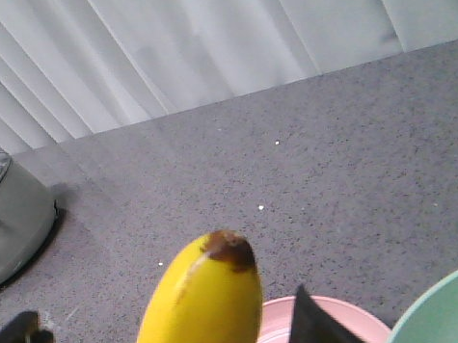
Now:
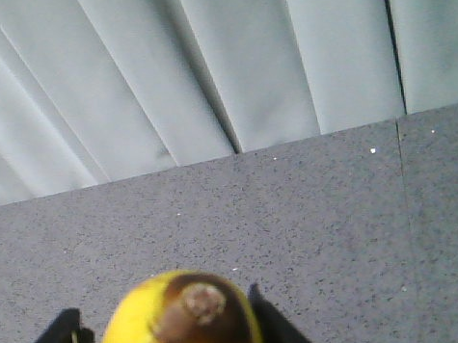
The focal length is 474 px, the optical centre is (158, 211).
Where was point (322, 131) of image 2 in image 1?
out of view
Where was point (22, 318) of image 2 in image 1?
[239, 200]
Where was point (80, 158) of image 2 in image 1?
[291, 49]
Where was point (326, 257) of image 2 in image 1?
out of view
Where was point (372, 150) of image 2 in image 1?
out of view
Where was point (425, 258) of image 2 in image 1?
out of view
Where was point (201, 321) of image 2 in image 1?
moved
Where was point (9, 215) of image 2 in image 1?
[210, 113]
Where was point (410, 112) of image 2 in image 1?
out of view
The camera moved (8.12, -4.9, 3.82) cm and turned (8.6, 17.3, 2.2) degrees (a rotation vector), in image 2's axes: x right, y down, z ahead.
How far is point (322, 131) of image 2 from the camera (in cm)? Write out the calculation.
Match in image 1: out of view, so can't triangulate
Depth ≈ 56.7 cm
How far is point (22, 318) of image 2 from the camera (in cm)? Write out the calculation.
Match in image 1: (239, 200)
Lens distortion: small
Corrected for the turn = (239, 200) rotated by (-8.6, -17.3, -2.2) degrees = (95, 272)
Disparity in x = 95 - 22 = 73 px
Pixels from centre = 95 - 158 = -63 px
Depth = (focal length * move right - pixels from centre * move ahead) / disparity = (474 * 8.12 - (-63) * 3.82) / 73 = (3848.88 - (-240.66)) / 73 = 4089.54 / 73 = 56.0 cm
